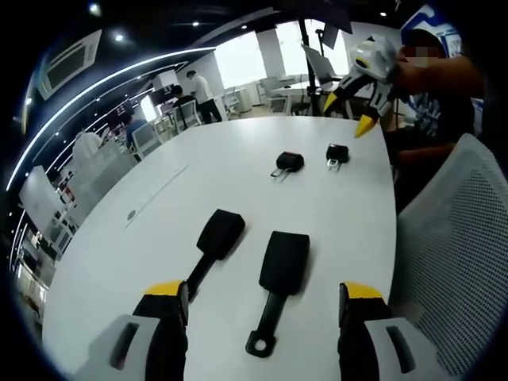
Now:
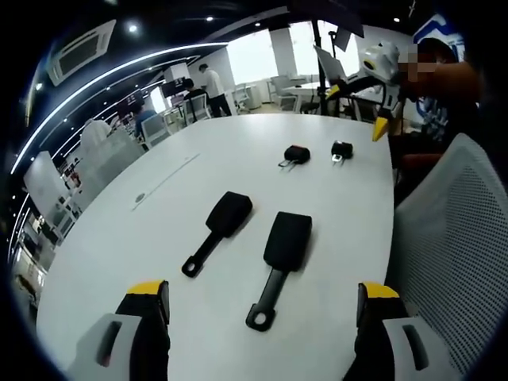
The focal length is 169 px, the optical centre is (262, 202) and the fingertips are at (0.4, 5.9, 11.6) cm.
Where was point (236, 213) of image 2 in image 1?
[228, 233]
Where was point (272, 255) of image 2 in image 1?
[269, 279]
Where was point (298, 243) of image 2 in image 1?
[296, 265]
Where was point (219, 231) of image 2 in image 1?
[211, 253]
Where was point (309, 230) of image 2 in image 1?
[307, 249]
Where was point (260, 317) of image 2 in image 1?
[260, 344]
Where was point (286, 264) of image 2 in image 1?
[284, 288]
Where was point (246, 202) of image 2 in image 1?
[238, 221]
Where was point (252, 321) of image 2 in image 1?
[252, 348]
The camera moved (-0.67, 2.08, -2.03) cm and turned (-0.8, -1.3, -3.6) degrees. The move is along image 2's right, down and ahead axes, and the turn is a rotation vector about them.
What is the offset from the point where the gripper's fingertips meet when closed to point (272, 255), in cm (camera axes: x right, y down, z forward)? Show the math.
Match in image 1: (269, 279)
Lens distortion: too large to triangulate
Depth: about 19.4 cm
Right of the camera: about 1.2 cm
Down from the camera: about 6.3 cm
Offset = (right, down, depth) - fingertips = (1.2, 6.3, 19.4) - (0.4, 5.9, 11.6) = (0.8, 0.4, 7.8) cm
Is that point where the fingertips would close? no
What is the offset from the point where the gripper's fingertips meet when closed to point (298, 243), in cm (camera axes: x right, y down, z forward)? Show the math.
Match in image 1: (296, 265)
Lens distortion: too large to triangulate
Depth: about 19.0 cm
Right of the camera: about 4.2 cm
Down from the camera: about 4.8 cm
Offset = (right, down, depth) - fingertips = (4.2, 4.8, 19.0) - (0.4, 5.9, 11.6) = (3.8, -1.1, 7.4) cm
Is that point where the fingertips would close? no
